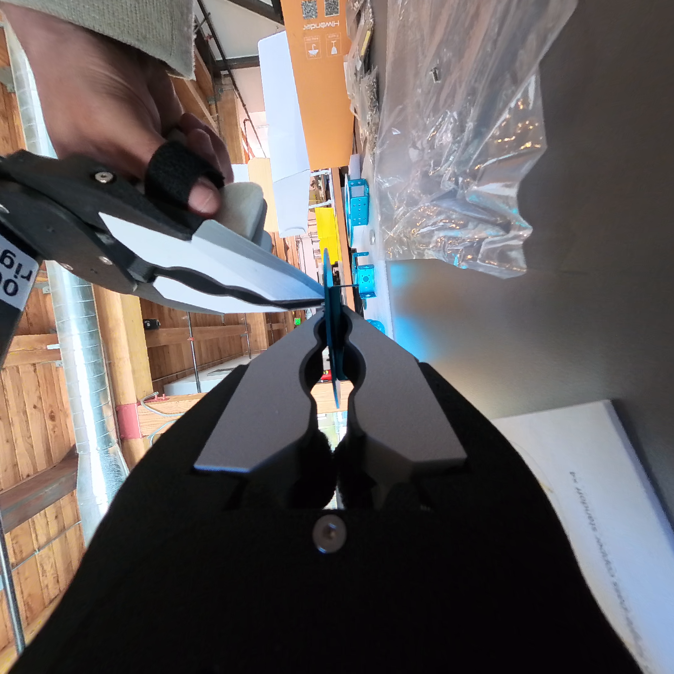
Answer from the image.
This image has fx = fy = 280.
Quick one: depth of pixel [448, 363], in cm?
around 18 cm

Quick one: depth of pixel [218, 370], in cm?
around 496 cm

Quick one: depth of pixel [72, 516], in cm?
around 261 cm

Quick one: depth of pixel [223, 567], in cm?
around 5 cm

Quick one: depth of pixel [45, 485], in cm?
around 212 cm

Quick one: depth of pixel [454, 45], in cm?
around 13 cm

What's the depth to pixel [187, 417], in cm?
around 8 cm

